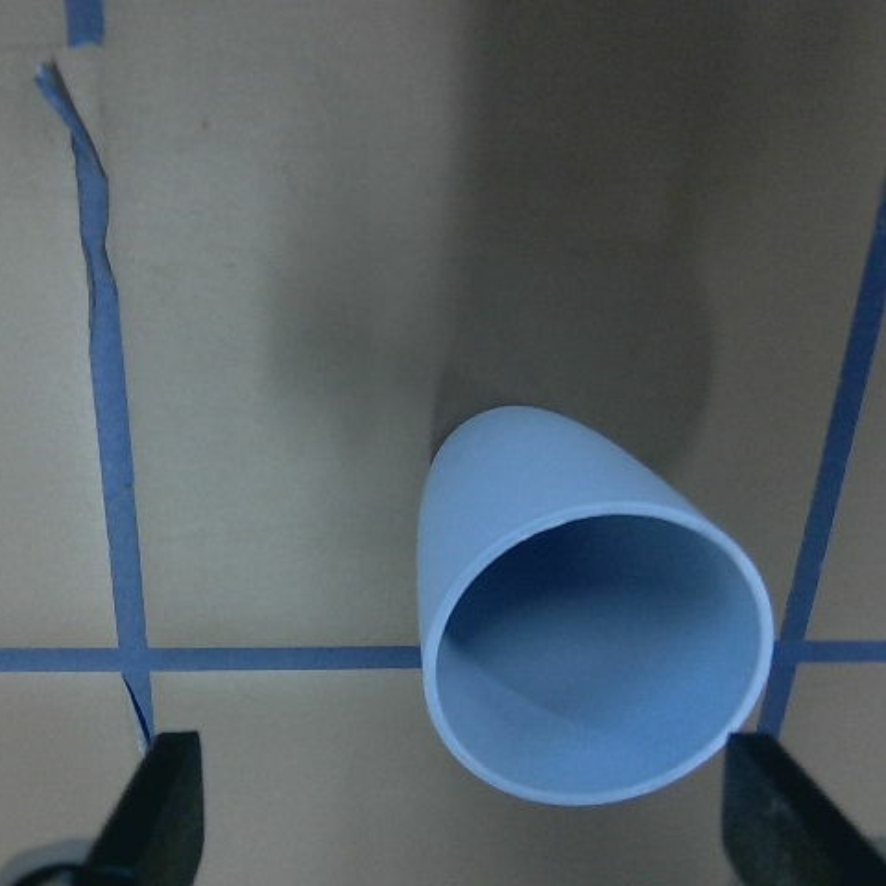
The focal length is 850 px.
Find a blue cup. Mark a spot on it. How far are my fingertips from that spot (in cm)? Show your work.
Where the fingertips would meet: pixel (456, 752), depth ≈ 16.0 cm
Blue cup: pixel (597, 619), depth ≈ 24.9 cm
Forward = object depth − fingertip depth = 24.9 − 16.0 = 8.9 cm
Right of the fingertips ≈ 4.7 cm
Down from the fingertips ≈ -0.7 cm
Straight-line distance = √(forward² + right² + down²) = √(8.9² + 4.7² + (-0.7)²) = 10.1 cm
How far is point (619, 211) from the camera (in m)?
0.243
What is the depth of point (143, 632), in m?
0.290
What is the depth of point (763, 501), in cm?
28.1
